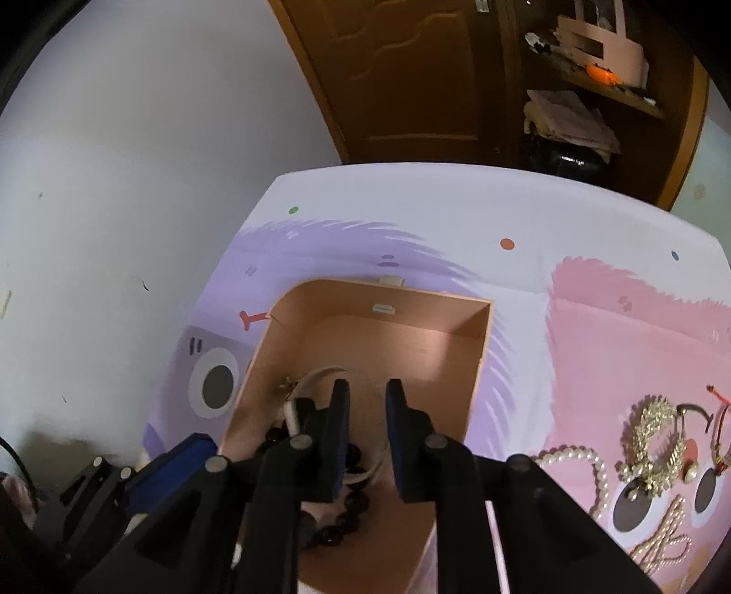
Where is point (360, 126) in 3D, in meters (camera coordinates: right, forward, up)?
(-0.031, 1.146, 0.923)

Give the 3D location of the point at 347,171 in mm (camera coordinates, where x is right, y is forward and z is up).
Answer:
(-23, 309, 175)

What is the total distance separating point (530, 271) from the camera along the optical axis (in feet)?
0.62

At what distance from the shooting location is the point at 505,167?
107.5cm

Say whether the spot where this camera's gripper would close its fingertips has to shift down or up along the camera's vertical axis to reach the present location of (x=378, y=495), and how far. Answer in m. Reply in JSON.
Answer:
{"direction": "down", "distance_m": 0.073}

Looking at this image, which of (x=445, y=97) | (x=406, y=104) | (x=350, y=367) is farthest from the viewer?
(x=406, y=104)

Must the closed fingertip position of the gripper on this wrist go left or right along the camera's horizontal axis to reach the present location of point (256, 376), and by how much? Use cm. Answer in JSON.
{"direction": "left", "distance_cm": 7.0}

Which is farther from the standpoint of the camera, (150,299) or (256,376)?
(150,299)

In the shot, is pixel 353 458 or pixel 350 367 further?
pixel 350 367

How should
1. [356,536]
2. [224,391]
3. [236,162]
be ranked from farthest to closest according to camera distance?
[236,162] > [224,391] > [356,536]

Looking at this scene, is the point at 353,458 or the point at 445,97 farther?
the point at 445,97

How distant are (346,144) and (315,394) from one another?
1.44 metres

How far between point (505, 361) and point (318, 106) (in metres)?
1.40

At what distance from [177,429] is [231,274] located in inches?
6.81

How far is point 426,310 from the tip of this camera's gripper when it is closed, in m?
0.06

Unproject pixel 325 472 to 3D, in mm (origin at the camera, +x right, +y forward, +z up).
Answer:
(-12, 70, -45)

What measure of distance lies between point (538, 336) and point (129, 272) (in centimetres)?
79.5

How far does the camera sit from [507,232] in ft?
0.69

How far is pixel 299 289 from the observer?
178mm

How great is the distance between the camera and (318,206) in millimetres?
291

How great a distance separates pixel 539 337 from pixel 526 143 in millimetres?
1204

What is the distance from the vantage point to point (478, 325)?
0.16 m

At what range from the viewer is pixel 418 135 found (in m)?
1.12

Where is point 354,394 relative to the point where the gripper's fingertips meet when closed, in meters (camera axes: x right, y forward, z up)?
(-0.009, 0.052, -0.016)

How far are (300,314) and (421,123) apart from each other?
49.62 inches

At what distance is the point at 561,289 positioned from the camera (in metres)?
0.18

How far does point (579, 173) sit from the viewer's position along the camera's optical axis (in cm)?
60.6
